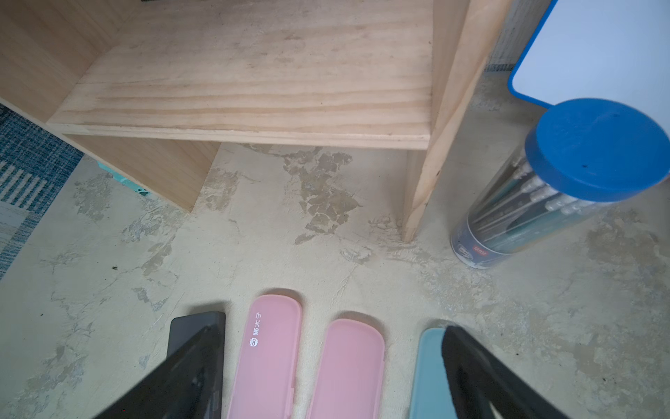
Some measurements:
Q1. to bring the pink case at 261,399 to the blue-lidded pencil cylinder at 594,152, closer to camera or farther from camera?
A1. closer

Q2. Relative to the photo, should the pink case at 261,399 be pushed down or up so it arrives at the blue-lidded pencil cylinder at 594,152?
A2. up

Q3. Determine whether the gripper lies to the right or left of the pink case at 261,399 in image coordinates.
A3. right

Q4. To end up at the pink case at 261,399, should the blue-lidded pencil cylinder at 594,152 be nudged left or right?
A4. left

